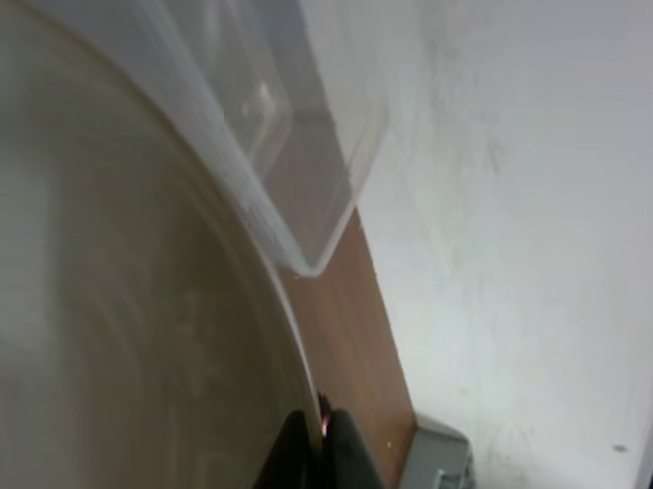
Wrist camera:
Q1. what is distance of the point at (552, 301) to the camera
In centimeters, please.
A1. 61.8 cm

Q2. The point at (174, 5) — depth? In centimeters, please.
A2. 34.0 cm

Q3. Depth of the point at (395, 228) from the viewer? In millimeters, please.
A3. 641 mm

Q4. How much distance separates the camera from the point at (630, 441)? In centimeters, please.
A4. 73.9 cm

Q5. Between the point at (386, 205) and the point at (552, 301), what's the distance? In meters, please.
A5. 0.237 m

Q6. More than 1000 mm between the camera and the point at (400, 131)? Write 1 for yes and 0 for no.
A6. 0

